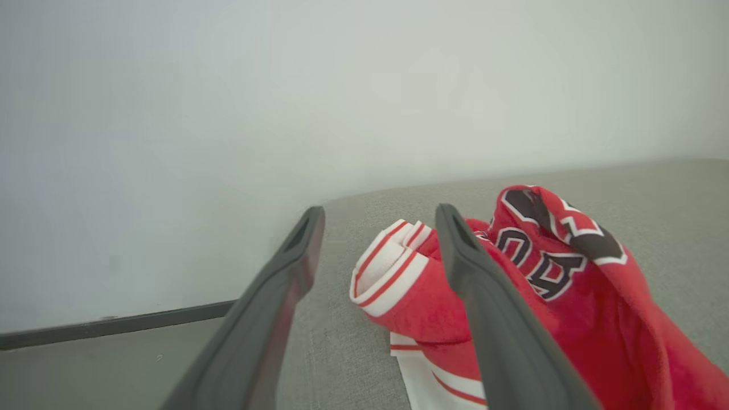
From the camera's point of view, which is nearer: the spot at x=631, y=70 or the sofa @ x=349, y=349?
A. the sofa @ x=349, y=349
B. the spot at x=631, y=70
A.
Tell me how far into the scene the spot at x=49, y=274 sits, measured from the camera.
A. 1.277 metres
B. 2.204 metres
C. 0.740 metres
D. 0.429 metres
D.
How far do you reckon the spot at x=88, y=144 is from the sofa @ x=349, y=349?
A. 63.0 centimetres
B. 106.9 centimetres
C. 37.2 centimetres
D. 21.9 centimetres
C.
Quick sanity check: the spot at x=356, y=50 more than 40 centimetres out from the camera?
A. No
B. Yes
A.
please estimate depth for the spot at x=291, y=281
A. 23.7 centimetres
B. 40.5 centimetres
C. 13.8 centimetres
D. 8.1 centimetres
D.
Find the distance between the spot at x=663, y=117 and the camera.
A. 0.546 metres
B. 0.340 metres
A.
